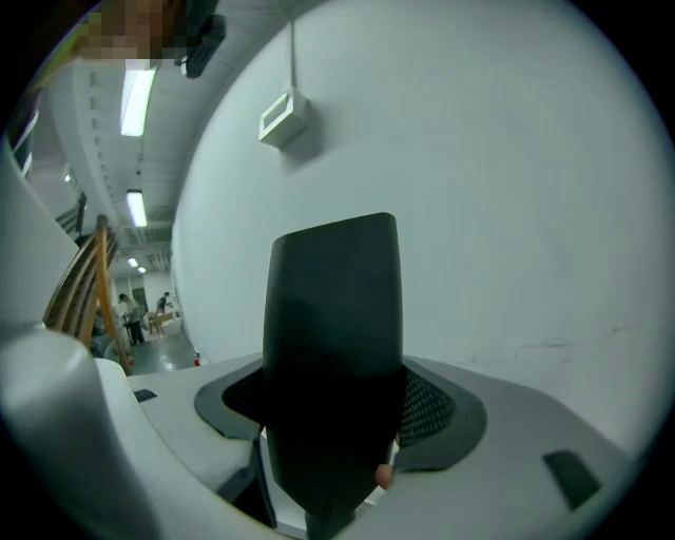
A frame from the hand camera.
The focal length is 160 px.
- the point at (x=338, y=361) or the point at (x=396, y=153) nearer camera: the point at (x=338, y=361)
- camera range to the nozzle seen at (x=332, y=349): 3.0 inches
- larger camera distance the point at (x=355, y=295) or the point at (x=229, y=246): the point at (x=229, y=246)
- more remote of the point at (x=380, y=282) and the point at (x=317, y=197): the point at (x=317, y=197)
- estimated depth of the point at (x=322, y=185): 8.7 inches
